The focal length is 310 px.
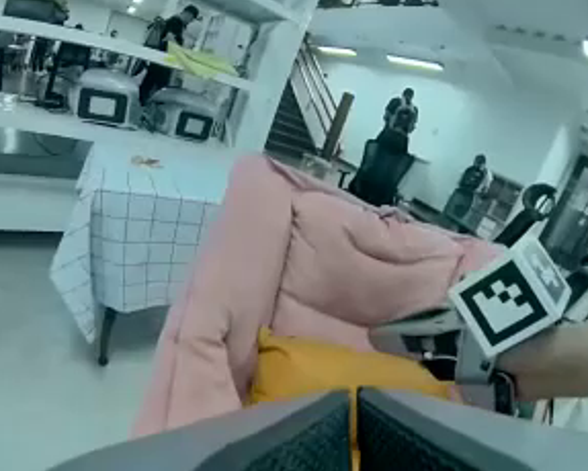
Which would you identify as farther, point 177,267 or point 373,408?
point 177,267

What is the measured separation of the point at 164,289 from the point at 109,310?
0.235m

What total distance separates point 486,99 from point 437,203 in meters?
1.523

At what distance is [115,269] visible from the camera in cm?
80.8

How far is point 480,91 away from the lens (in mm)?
3311

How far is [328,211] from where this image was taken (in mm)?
544

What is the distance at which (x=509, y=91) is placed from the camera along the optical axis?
120.07 inches

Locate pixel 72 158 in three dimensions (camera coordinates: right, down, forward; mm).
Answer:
(-1344, -460, 1700)

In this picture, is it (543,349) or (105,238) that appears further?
(105,238)

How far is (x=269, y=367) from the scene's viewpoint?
1.487 ft

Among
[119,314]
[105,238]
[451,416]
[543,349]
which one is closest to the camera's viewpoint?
[451,416]

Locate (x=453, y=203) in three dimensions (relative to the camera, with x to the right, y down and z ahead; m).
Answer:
(1.710, -0.358, 3.026)

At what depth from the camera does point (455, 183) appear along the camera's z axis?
3566 millimetres

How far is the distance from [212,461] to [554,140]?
4.160 meters

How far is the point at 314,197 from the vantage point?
55.7 cm

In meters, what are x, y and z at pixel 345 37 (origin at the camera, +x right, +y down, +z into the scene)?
(0.723, -3.178, 4.427)

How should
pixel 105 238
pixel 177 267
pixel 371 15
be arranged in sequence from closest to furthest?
pixel 105 238, pixel 177 267, pixel 371 15

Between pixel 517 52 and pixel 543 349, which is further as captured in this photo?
pixel 517 52

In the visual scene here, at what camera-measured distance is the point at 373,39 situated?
411.4 centimetres

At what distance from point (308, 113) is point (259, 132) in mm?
2783

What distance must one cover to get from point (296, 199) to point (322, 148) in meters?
3.886

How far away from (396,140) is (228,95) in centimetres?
147.5

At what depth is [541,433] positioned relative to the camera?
0.185ft
